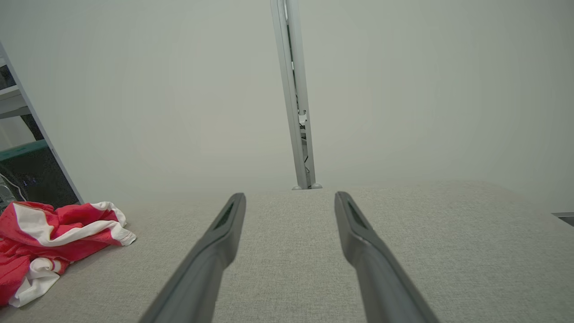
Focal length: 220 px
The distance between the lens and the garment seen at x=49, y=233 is 0.309 meters.
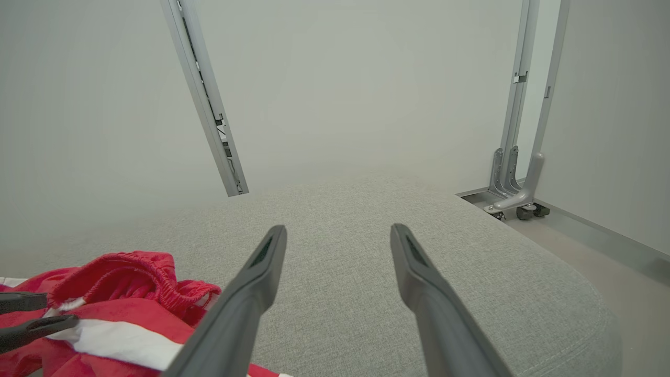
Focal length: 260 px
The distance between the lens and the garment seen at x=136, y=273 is 0.216 meters.
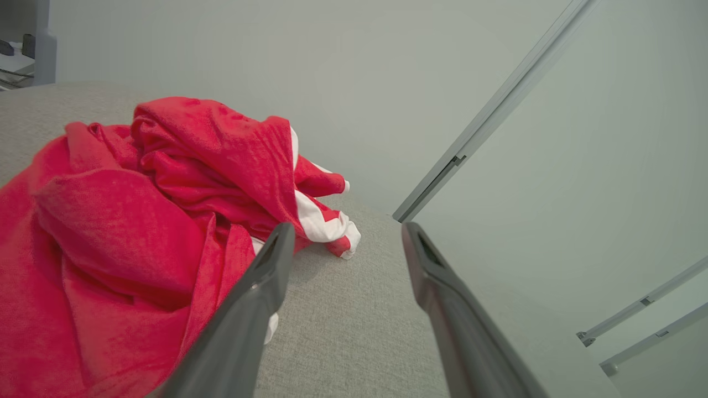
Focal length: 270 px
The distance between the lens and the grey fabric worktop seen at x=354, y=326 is 0.240 meters.
